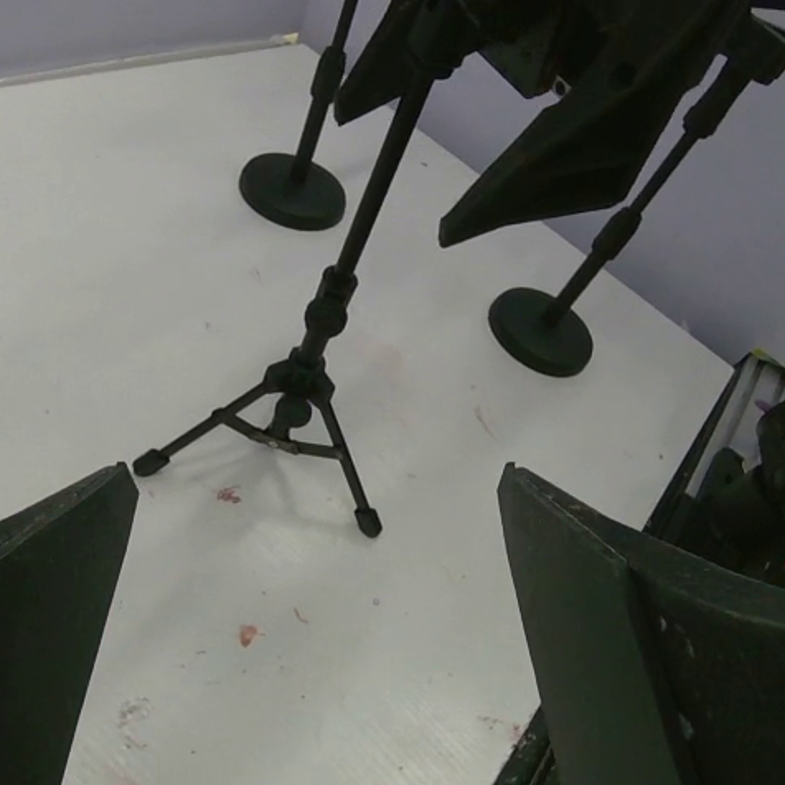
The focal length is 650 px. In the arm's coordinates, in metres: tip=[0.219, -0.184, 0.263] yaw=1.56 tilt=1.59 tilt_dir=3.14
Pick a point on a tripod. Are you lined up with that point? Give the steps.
Tripod: at (302, 386)
Going straight down, the gripper lands at: (185, 746)
Offset right in the picture ~ 0.030 m
Offset up in the picture ~ 0.178 m
Picture right, in the arm's axes = (cos(yaw), sin(yaw)) = (cos(1.56), sin(1.56)) = (0.011, 1.000)
Picture up, in the arm's axes = (-sin(yaw), cos(yaw)) = (-1.000, 0.011)
Move = offset right * picture right + offset up * picture up = 0.030 * (0.011, 1.000) + 0.178 * (-1.000, 0.011) = (-0.178, 0.032) m
New position = tip + move = (0.219, -0.184) + (-0.178, 0.032) = (0.041, -0.152) m
Length of the move = sqrt((-0.178)**2 + 0.032**2) = 0.181 m
Lined up (within 0.02 m)? 0.181 >= 0.02, so no
